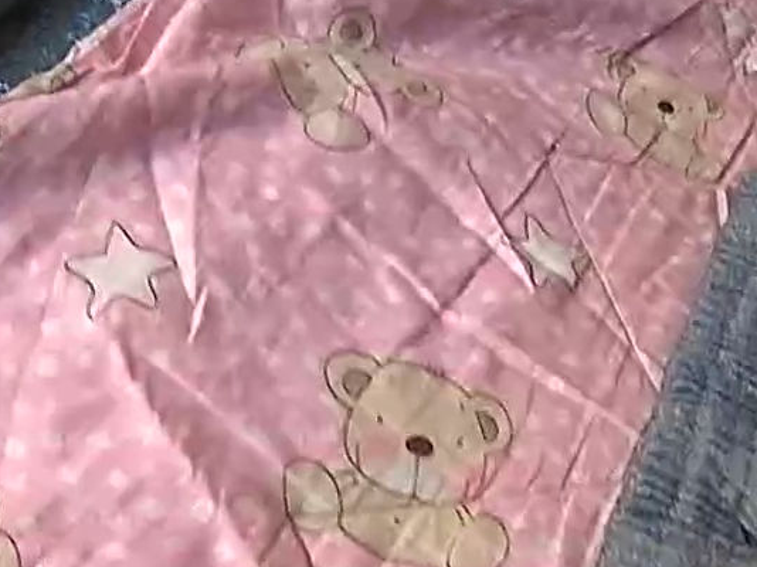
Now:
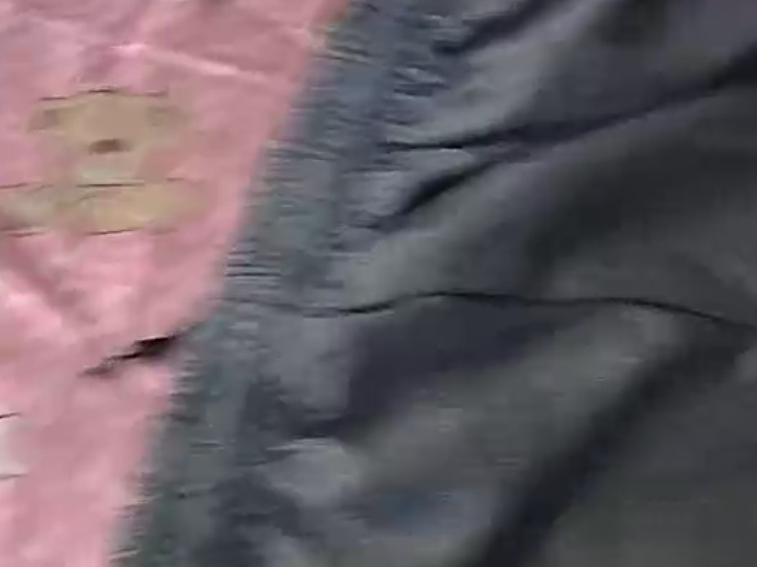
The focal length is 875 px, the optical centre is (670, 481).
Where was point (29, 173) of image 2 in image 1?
[318, 449]
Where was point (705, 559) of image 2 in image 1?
out of view
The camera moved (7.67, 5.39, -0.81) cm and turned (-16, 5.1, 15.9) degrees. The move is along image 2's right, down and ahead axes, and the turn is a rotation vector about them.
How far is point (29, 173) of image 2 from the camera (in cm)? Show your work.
Same point in image 1: (318, 449)
Lens distortion: too large to triangulate
Estimated depth ≈ 18.7 cm
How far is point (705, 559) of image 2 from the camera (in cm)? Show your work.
Same point in image 1: out of view, so can't triangulate
Estimated depth ≈ 27.1 cm
